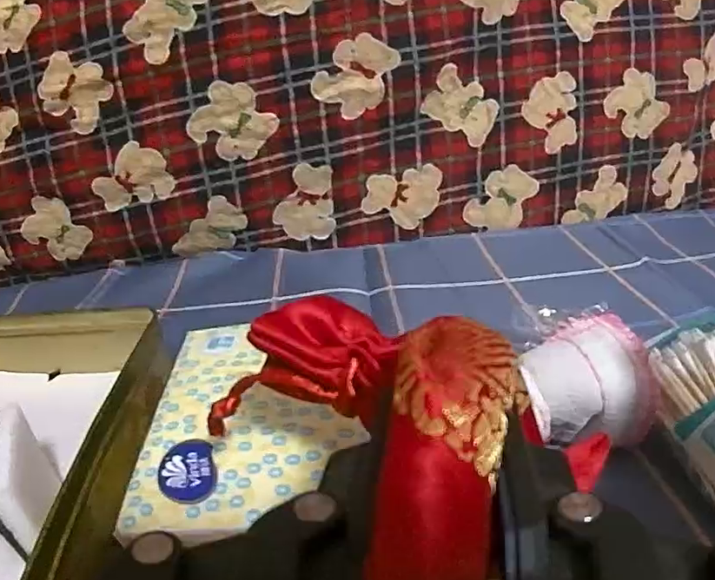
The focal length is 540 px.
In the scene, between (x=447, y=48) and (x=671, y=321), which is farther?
(x=447, y=48)

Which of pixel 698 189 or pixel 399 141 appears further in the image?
pixel 698 189

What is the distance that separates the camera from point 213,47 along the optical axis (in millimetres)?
389

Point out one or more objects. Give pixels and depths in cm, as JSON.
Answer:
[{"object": "gold tin", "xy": [55, 512], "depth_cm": 15.2}, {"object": "tissue pack", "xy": [228, 443], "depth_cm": 17.9}, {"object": "cotton swab packet", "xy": [714, 417], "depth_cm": 18.1}, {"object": "red brocade pouch", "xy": [437, 460], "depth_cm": 7.8}]

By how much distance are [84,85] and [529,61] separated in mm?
395

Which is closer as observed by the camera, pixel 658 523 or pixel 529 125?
pixel 658 523

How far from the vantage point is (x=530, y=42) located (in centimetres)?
42.7

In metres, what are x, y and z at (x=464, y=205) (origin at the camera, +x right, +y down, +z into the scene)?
(0.101, -0.081, 0.493)

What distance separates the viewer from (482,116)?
17.90 inches

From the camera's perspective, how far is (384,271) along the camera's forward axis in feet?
1.410

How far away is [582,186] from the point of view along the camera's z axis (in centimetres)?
49.2

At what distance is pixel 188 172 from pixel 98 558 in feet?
1.113

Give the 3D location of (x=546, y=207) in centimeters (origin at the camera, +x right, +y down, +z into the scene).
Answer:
(18.7, -8.2, 50.1)

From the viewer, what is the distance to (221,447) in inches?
6.97

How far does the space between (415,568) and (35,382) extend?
0.324 m

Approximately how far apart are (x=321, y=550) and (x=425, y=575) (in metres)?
0.017

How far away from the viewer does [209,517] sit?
0.496 feet

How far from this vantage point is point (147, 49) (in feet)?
1.242
